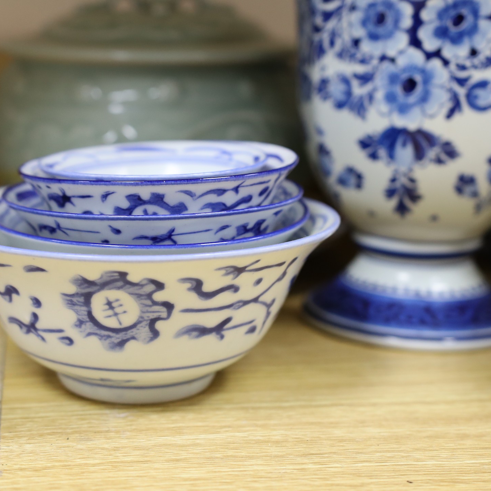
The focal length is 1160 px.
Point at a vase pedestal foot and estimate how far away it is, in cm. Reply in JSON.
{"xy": [414, 306], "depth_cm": 51.8}
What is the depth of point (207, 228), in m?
0.422
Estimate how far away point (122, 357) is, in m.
0.417
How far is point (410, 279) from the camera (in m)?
0.525
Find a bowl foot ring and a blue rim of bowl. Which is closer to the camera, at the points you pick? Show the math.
Bowl foot ring: at (136, 391), depth ~ 44.0 cm
Blue rim of bowl: at (131, 258), depth ~ 39.2 cm
Depths: 39.2 < 44.0
Closer: blue rim of bowl
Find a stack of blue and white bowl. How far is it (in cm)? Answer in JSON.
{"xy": [140, 259], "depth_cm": 39.2}
